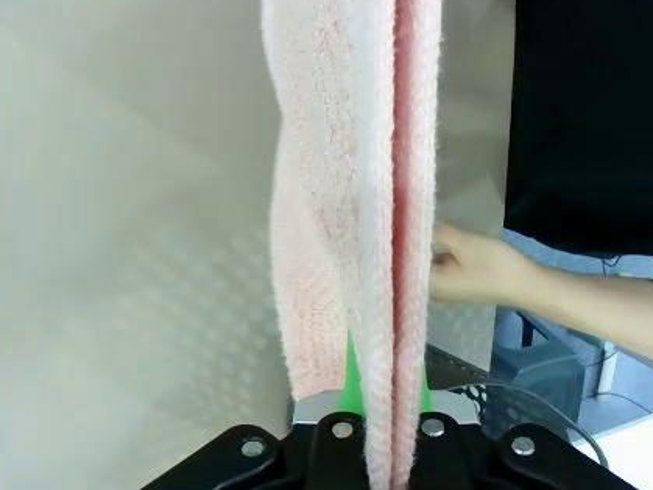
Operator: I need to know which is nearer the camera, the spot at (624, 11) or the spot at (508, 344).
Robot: spot at (624, 11)
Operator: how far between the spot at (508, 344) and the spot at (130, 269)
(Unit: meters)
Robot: 1.257
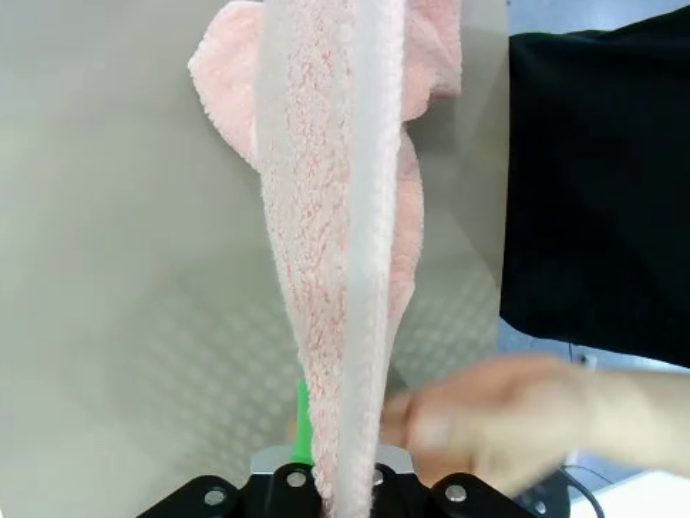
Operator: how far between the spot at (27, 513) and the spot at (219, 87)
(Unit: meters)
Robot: 0.493
